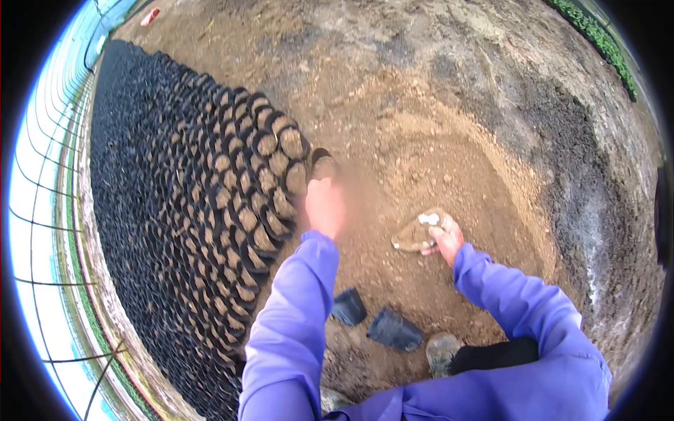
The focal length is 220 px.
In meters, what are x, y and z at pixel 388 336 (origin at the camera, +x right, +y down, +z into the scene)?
(0.107, 0.271, 0.426)

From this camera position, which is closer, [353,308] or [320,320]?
[320,320]

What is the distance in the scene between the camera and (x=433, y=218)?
45.1 centimetres

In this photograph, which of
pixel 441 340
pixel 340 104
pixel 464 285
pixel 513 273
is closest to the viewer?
pixel 513 273

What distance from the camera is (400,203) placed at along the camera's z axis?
0.491 meters

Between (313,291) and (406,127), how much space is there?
40.4 cm

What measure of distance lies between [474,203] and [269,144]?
51.7 cm

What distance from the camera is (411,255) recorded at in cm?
47.3

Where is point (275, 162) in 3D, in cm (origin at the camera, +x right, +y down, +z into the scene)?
(-16.2, -13.2, 50.9)

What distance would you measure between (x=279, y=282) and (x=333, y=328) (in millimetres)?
305

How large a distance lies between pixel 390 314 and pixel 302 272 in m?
0.252

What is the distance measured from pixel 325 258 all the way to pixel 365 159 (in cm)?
26.9

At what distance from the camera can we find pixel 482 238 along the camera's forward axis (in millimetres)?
422

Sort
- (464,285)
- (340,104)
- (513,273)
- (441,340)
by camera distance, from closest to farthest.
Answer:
(513,273), (464,285), (441,340), (340,104)

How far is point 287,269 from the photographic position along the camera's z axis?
33.6 cm

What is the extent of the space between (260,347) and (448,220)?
16.62 inches

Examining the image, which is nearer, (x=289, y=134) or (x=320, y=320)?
(x=320, y=320)

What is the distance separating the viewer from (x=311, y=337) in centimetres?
29.6

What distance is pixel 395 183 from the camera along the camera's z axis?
49.3 centimetres

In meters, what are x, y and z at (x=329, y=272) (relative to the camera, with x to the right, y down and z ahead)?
(-0.019, 0.092, 0.349)

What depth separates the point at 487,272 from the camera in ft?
1.046

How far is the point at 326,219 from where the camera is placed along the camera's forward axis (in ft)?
1.322

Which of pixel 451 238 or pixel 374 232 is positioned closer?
pixel 451 238
